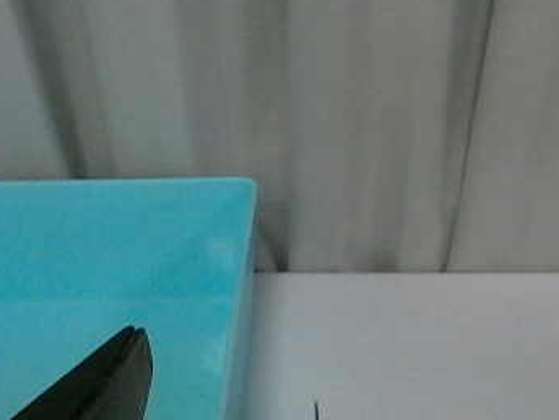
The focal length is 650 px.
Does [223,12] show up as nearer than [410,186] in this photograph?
Yes

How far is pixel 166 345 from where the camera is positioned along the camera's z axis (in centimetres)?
45.9

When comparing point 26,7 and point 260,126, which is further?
point 260,126

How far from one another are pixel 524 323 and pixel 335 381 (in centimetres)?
15.0

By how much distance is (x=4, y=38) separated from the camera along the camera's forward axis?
0.415 meters

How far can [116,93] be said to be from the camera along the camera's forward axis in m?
0.445

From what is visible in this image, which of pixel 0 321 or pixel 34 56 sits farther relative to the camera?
pixel 0 321

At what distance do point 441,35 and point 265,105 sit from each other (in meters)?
0.130

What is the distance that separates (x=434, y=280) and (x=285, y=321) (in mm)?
125

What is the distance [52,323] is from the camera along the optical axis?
483 millimetres

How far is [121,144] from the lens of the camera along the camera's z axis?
469 millimetres

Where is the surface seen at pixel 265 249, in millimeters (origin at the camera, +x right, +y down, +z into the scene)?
(-10, 32, 527)

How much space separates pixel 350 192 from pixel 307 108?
78 millimetres

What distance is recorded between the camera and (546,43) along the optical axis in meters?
0.389

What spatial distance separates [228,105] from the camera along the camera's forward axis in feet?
1.492

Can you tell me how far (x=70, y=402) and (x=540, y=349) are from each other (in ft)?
1.393

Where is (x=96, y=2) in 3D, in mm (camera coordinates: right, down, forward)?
(-112, -128, 410)

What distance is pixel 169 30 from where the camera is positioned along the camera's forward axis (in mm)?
410

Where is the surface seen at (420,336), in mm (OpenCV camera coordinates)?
(101, 90, 460)

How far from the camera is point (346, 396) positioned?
421 millimetres

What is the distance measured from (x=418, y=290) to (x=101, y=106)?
269 mm
